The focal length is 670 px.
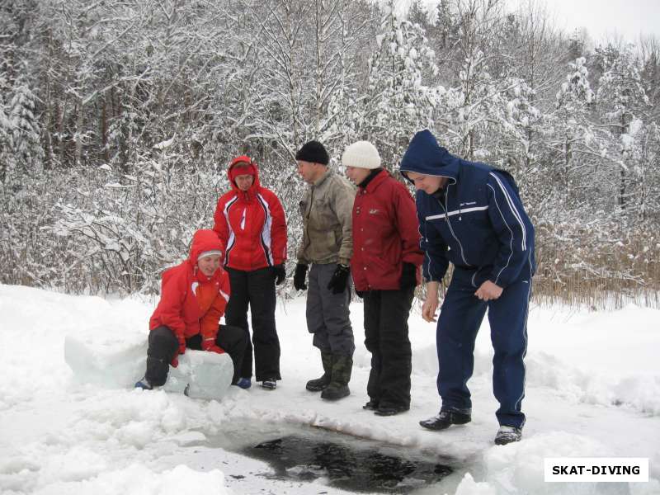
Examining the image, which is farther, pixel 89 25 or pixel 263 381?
pixel 89 25

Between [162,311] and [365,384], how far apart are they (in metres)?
1.89

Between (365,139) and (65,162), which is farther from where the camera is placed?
(65,162)

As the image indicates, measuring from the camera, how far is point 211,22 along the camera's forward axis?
24.2 metres

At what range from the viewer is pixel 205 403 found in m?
4.99

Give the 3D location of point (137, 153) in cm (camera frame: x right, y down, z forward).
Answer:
(-286, -139, 992)

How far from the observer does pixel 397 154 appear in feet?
40.2

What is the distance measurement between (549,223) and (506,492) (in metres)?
8.34

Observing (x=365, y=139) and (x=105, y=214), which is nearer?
(x=105, y=214)

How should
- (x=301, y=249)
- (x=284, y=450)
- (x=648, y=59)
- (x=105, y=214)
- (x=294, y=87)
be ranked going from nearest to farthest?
1. (x=284, y=450)
2. (x=301, y=249)
3. (x=105, y=214)
4. (x=294, y=87)
5. (x=648, y=59)

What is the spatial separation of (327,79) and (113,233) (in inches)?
357

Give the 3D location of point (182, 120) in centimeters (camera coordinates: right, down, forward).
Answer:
(-507, -439, 2298)

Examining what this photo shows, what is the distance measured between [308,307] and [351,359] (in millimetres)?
546

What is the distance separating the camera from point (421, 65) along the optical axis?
16.4m

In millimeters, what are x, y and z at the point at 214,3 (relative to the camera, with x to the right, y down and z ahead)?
(-3938, -8283, 22688)

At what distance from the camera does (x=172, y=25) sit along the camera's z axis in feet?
76.2

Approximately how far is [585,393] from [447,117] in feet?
38.0

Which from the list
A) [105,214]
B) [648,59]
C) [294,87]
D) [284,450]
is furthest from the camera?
[648,59]

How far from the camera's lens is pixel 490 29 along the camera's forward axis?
13.5 m

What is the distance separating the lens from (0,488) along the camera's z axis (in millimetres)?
3402

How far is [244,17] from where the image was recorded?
19609 millimetres

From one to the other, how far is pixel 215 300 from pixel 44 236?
700 cm

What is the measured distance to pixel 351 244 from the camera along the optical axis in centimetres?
514
